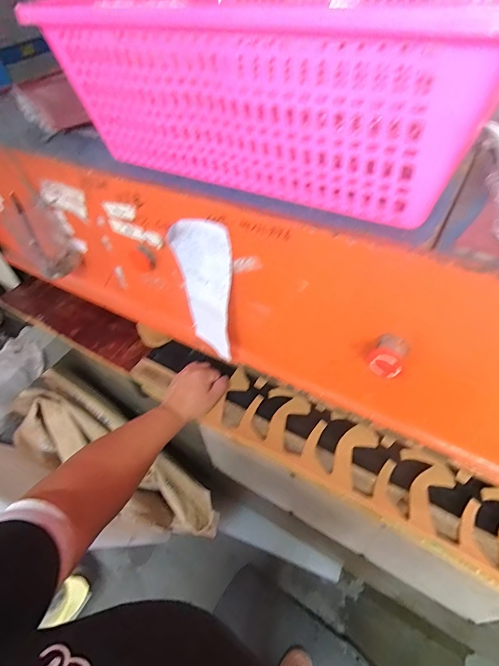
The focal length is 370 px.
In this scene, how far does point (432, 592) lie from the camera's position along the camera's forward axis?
88.1 centimetres

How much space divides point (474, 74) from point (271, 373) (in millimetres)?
405

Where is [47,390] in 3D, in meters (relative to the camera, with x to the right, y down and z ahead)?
(-0.606, 0.174, 1.106)

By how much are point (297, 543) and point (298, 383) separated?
0.968 meters

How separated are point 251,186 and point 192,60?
0.420 ft

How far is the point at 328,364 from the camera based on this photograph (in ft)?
1.585

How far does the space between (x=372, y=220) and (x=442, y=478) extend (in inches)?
13.63

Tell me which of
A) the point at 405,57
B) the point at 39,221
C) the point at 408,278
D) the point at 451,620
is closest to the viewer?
the point at 405,57

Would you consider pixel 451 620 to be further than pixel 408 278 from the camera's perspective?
Yes

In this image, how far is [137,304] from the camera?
0.667m

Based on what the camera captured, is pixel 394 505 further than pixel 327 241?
Yes

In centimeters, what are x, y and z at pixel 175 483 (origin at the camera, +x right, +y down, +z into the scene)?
(-21.1, 43.0, 105.4)

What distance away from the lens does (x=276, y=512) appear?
4.189 feet

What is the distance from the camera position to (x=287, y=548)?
125.2 centimetres

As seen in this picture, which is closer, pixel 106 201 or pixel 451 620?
pixel 106 201

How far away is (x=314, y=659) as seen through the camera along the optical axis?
41.49 inches

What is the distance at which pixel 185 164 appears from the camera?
17.46 inches

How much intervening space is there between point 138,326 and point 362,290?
1.584 feet

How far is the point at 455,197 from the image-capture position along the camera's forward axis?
1.291 ft

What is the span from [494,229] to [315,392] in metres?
0.290

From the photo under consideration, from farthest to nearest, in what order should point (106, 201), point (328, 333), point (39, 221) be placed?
1. point (39, 221)
2. point (106, 201)
3. point (328, 333)

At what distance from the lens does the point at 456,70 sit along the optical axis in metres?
0.235

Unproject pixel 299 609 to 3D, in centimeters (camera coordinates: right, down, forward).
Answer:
(15.8, 88.0, 117.6)
